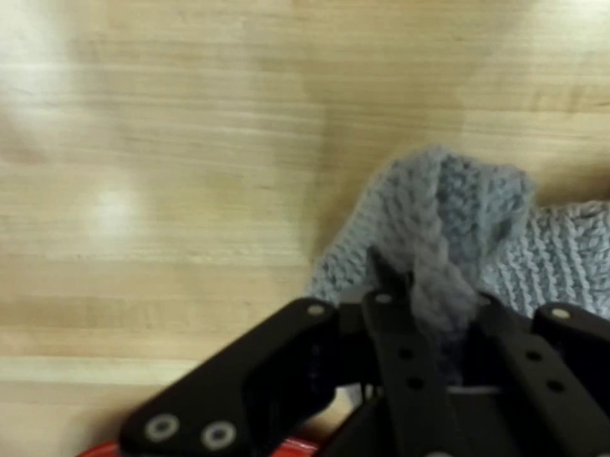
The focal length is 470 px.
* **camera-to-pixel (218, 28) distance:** 16.1 centimetres
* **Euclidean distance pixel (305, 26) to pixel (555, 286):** 13.2 centimetres
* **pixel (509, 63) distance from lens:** 16.2 centimetres
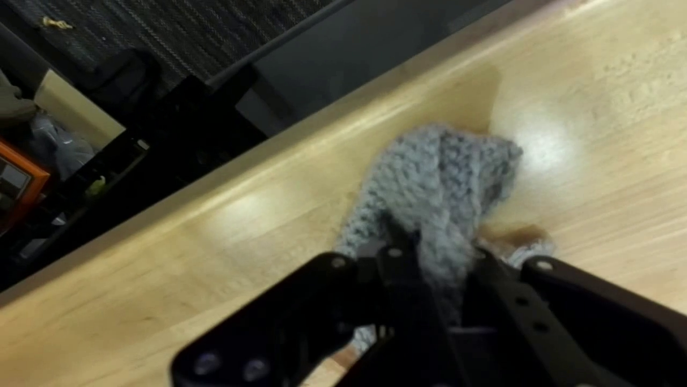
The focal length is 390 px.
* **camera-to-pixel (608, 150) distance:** 15.1 centimetres
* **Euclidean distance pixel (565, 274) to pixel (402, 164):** 6.0 centimetres
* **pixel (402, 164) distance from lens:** 13.8 centimetres
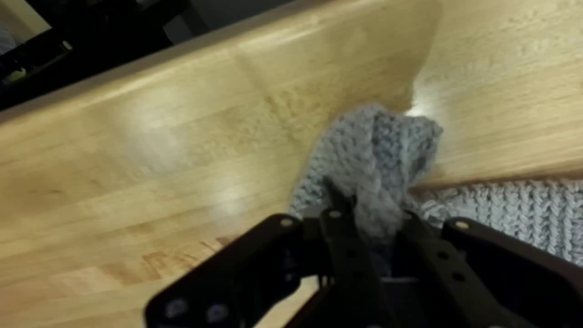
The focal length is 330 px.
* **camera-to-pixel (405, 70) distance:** 14.4 centimetres
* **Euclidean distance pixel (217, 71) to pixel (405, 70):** 8.1 centimetres
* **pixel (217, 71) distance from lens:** 14.7 centimetres
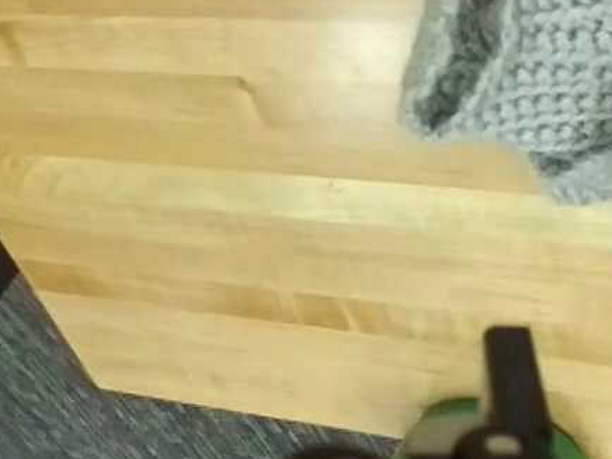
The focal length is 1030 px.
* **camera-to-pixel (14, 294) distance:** 275.9 centimetres
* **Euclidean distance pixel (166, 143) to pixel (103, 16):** 6.6 centimetres
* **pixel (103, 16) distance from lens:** 43.9 centimetres
